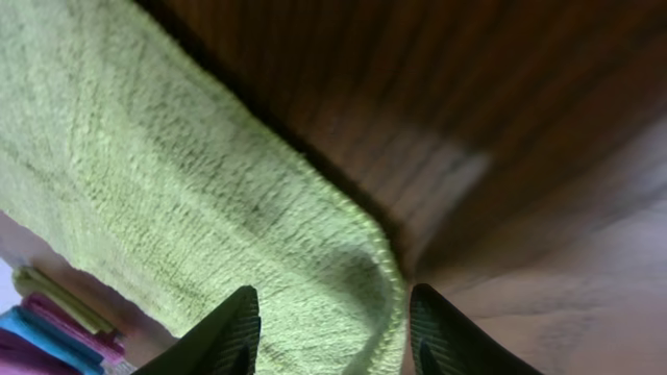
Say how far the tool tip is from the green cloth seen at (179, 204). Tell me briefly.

Around 0.066 m to the green cloth seen at (179, 204).

